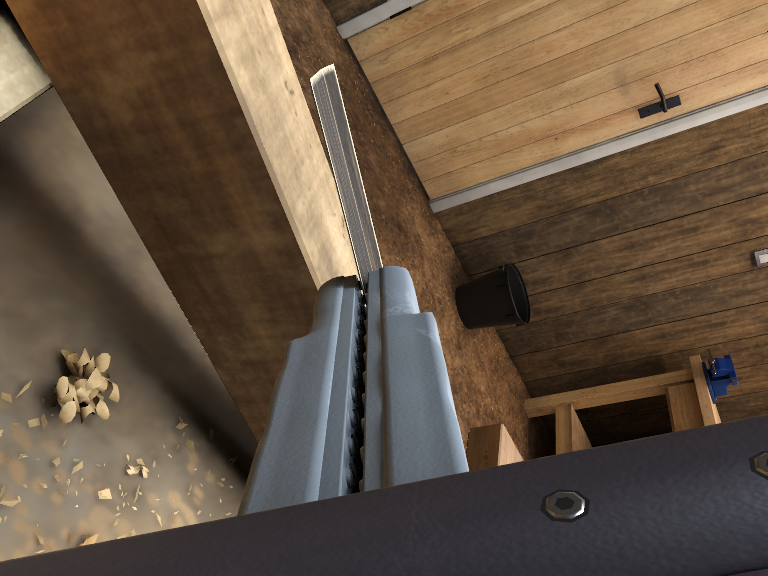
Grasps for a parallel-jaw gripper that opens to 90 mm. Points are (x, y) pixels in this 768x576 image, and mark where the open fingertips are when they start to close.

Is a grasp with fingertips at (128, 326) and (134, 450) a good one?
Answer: No

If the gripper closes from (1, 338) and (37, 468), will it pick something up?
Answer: No

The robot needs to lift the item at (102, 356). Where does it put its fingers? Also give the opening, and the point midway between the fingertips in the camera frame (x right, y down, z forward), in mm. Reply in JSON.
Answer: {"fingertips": [[60, 327], [92, 447]], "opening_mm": 58, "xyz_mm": [-144, 47, 312]}

